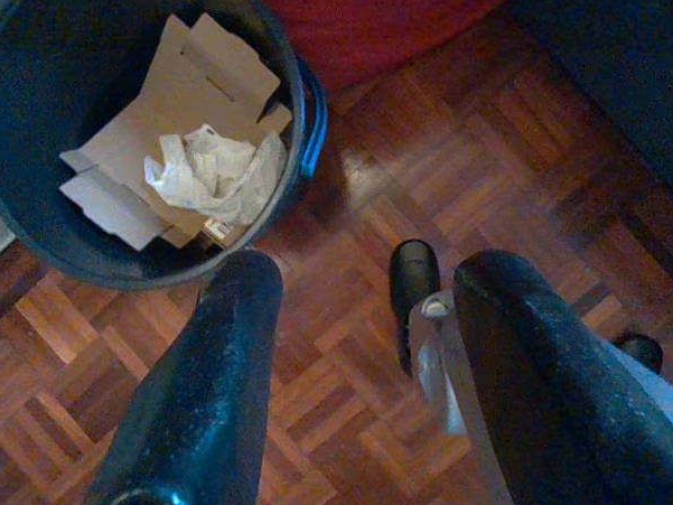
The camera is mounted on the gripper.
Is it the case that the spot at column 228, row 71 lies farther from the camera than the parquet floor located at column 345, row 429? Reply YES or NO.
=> NO
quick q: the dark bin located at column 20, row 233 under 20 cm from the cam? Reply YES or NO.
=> NO
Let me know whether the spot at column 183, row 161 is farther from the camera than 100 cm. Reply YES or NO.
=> NO
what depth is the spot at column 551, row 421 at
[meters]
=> About 0.06 m.
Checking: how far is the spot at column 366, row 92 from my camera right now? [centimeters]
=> The depth is 64 cm.
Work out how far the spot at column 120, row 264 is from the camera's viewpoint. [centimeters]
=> Around 45 cm.
